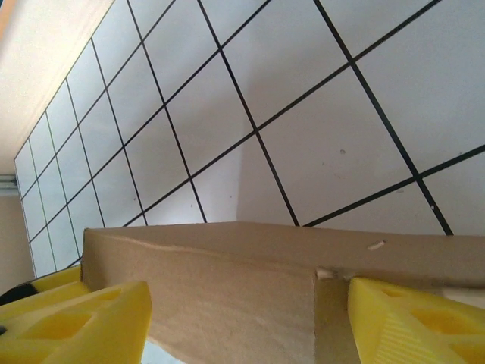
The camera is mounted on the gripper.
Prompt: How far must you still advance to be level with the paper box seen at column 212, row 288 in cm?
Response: 1.5

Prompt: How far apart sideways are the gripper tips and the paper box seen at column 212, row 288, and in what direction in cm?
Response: 1.3 left

